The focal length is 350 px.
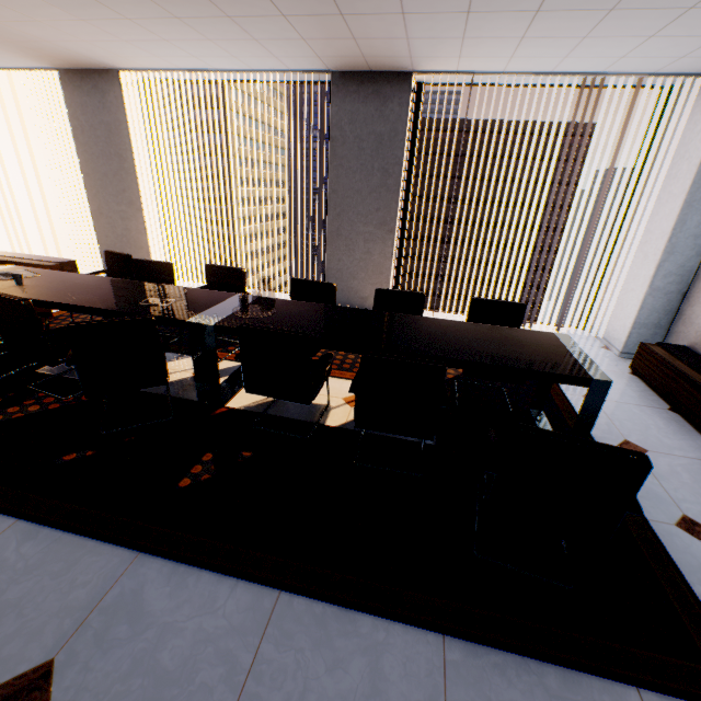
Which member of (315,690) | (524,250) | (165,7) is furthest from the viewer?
(524,250)

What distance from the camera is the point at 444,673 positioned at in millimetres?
1397

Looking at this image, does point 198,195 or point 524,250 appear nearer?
point 524,250

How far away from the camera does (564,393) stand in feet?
11.4

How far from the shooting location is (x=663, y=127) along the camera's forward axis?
4.17 m

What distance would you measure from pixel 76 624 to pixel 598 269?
6.28 m

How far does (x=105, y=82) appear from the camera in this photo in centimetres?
489

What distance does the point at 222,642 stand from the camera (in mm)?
1446

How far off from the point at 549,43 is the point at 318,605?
4617 millimetres

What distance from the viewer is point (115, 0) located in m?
2.87

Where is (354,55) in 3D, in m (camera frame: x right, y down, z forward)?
(0.04, -3.13, 3.72)

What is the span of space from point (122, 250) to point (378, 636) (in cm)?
661

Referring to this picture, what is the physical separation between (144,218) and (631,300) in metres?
7.04

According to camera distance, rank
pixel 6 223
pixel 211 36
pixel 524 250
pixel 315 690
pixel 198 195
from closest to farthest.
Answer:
pixel 315 690, pixel 211 36, pixel 524 250, pixel 198 195, pixel 6 223

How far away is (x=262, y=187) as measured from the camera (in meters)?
73.8

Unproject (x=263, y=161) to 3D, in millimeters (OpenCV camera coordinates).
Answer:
(-18043, -39149, 72625)

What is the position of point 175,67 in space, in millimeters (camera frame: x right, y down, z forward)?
(-2259, -3660, 4531)

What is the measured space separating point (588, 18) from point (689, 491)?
3.53m

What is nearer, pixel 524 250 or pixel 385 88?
pixel 385 88

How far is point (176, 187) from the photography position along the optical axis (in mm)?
65750

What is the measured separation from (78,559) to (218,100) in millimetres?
73771

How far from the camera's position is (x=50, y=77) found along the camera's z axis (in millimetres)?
5434
